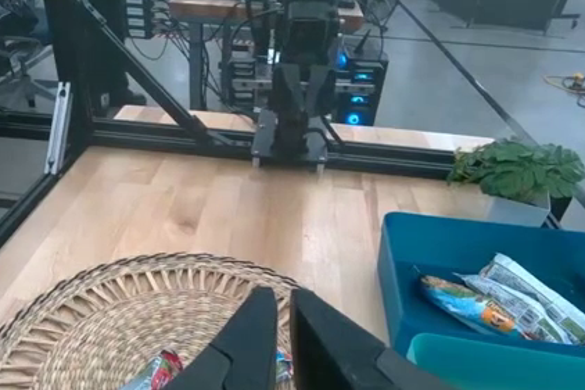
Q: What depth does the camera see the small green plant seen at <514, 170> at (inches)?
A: 22.1
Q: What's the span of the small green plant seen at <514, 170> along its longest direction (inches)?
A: 7.0
